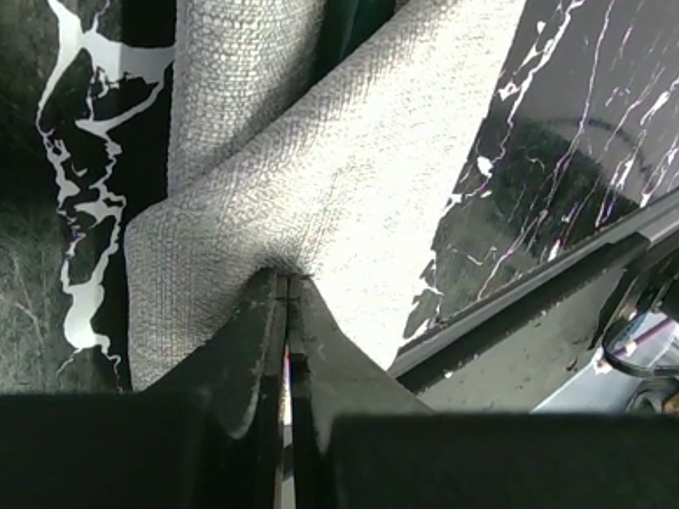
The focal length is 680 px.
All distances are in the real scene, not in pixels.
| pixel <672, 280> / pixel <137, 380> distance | 459 mm |
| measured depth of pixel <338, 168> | 127 mm |
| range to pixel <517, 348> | 383 mm |
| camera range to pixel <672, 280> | 509 mm |
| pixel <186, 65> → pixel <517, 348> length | 317 mm |
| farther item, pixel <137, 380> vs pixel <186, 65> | pixel <137, 380> |
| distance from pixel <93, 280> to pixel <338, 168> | 54 mm |
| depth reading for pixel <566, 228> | 329 mm |
